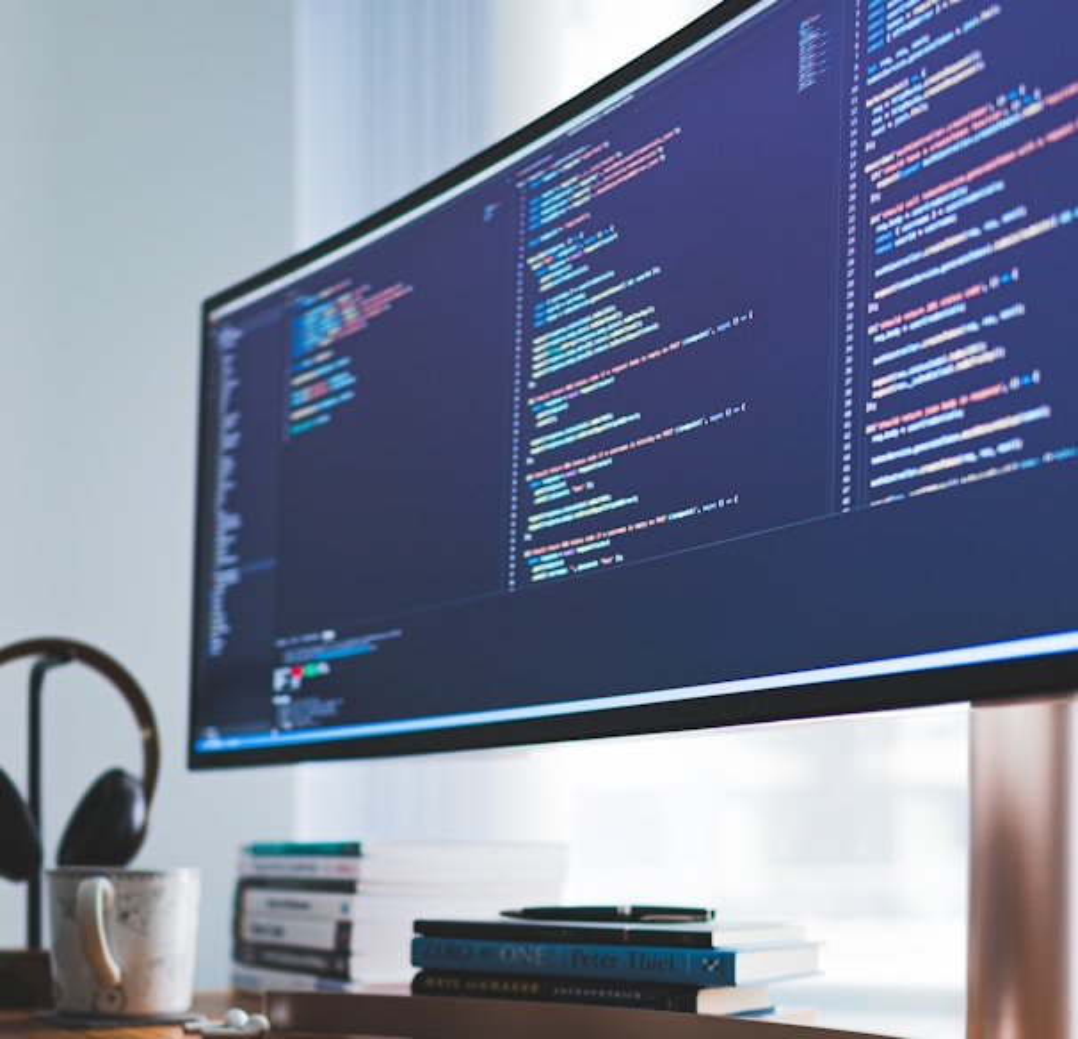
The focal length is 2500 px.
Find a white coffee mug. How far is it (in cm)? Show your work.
Pixel: (123, 940)
Edges: (114, 869), (130, 1016)
Apparent size = sqrt((130 - 114)^2 + (1016 - 869)^2) = 148 px
Actual size ≈ 9.6 cm
Depth = focal length * actual size / apparent size = 2500 * 9.6 / 148 = 162.2 cm
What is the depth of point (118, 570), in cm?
227.9
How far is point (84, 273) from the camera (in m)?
2.299
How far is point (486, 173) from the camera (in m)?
1.632
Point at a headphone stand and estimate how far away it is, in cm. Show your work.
Pixel: (34, 785)
Edges: (31, 945), (41, 657)
Apparent size = sqrt((41 - 31)^2 + (945 - 657)^2) = 288 px
Actual size ≈ 22.8 cm
Depth = focal length * actual size / apparent size = 2500 * 22.8 / 288 = 197.9 cm
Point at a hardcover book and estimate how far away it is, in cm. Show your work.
Pixel: (621, 959)
Edges: (411, 952), (817, 966)
Apparent size = sqrt((817 - 411)^2 + (966 - 952)^2) = 406 px
Actual size ≈ 22.1 cm
Depth = focal length * actual size / apparent size = 2500 * 22.1 / 406 = 136.1 cm
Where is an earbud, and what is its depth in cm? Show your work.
Pixel: (232, 1023)
Edges: (184, 1027), (267, 1022)
Apparent size = sqrt((267 - 184)^2 + (1027 - 1022)^2) = 83 px
Actual size ≈ 5.0 cm
Depth = focal length * actual size / apparent size = 2500 * 5.0 / 83 = 150.6 cm
